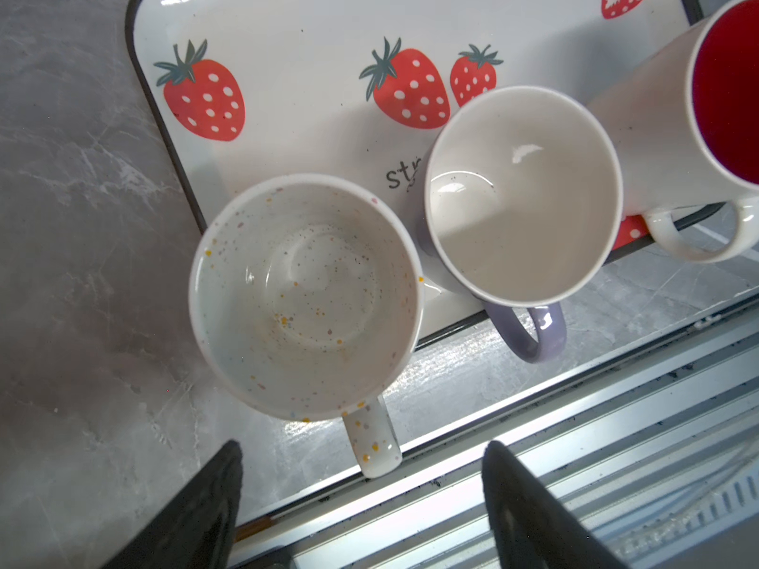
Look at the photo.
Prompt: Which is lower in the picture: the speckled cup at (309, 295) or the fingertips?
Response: the fingertips

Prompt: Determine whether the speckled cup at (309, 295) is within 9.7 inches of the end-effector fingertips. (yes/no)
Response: yes

